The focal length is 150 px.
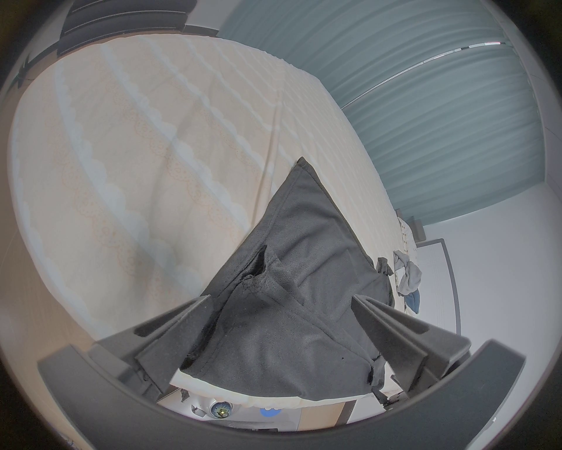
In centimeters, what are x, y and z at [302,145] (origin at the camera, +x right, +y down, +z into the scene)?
(4.8, -16.3, 28.9)

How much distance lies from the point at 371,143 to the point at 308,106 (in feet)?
3.93

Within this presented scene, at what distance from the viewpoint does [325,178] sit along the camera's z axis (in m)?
0.32

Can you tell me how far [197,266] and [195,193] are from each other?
63 millimetres

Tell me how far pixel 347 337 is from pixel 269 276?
7.45 inches

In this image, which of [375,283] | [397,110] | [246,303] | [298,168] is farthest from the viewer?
[397,110]

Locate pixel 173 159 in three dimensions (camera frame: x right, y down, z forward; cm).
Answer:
(-9.7, -6.0, 11.5)

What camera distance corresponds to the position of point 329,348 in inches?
6.58

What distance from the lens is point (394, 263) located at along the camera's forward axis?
65.0 centimetres

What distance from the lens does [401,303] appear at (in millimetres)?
672

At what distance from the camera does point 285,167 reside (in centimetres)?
22.7

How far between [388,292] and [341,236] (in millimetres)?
409

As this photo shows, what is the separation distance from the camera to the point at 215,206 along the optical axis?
135 millimetres

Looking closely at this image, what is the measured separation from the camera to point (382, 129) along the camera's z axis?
109.1 cm

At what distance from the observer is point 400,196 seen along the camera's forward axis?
1.46m

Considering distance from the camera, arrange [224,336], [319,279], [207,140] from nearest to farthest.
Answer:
[224,336] → [207,140] → [319,279]

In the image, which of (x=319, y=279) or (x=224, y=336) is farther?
(x=319, y=279)

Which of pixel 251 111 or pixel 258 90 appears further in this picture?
pixel 258 90

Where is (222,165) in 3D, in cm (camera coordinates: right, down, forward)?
(-6.1, -6.4, 15.1)

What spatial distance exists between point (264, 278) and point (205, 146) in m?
0.15

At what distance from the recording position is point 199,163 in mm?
132

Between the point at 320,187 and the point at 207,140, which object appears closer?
the point at 207,140

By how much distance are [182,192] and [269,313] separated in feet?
0.44
